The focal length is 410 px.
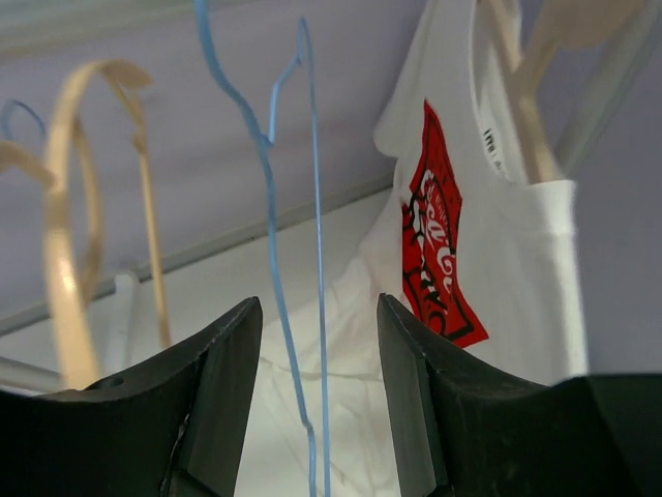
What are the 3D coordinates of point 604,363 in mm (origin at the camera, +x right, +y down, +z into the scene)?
(320, 132, 477)

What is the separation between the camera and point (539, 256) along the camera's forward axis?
0.191m

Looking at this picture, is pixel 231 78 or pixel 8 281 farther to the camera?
pixel 8 281

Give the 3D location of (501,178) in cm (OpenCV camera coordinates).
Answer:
(9.8, -4.2, 23.6)

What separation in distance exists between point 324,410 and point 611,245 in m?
0.373

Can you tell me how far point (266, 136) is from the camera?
0.549 m

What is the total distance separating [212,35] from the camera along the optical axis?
1.348 feet

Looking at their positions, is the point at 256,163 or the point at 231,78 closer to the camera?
the point at 231,78

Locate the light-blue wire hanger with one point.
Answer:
[271,207]

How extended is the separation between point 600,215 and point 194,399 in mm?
442

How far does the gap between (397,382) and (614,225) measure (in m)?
0.385

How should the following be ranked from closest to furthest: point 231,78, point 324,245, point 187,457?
point 187,457, point 231,78, point 324,245

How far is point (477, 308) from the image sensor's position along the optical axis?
12.12 inches

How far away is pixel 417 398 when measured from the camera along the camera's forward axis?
79 mm

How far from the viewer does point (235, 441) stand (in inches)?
4.30

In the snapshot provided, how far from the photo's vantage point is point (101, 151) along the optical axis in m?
0.485

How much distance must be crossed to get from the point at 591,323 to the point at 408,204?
265mm

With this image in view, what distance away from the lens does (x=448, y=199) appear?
399 mm
